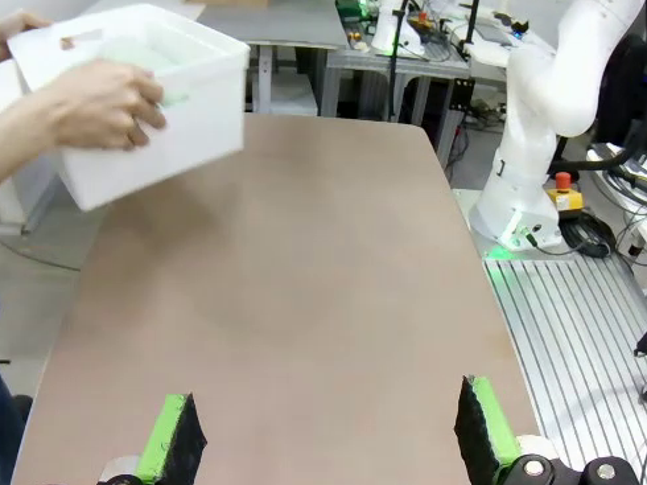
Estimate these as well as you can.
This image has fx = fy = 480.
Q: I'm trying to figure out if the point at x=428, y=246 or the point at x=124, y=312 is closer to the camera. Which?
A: the point at x=124, y=312
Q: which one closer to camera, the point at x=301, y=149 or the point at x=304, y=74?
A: the point at x=301, y=149
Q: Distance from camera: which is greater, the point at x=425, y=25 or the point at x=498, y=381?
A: the point at x=425, y=25
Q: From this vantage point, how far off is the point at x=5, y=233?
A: 77.1 inches
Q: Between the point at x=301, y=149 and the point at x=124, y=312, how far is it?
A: 18.9 inches
